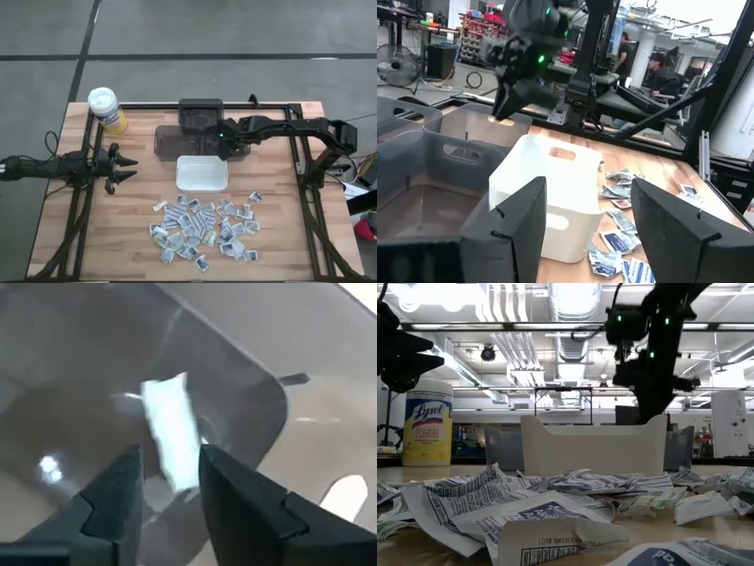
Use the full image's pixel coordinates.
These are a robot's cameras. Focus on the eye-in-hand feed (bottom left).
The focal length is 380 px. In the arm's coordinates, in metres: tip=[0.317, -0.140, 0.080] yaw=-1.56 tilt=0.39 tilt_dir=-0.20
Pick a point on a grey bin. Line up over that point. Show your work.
Grey bin: at (331, 345)
Where the gripper would land: (150, 441)
Offset right in the image ≈ 0.102 m
Offset up in the image ≈ 0.053 m
Image right, in the arm's axes = (cos(yaw), sin(yaw)) = (cos(-1.56), sin(-1.56)) = (0.011, -1.000)
Image up, in the arm's axes = (-sin(yaw), cos(yaw)) = (1.000, 0.011)
Move = offset right × image right + offset up × image up = 0.102 × (0.011, -1.000) + 0.053 × (1.000, 0.011) = (0.054, -0.101) m
New position = tip + move = (0.317, -0.140) + (0.054, -0.101) = (0.371, -0.241) m
Length of the move = √(0.054² + (-0.101)²) = 0.115 m
Lined up before the move (within 0.02 m)? 0.115 ≥ 0.02, so no
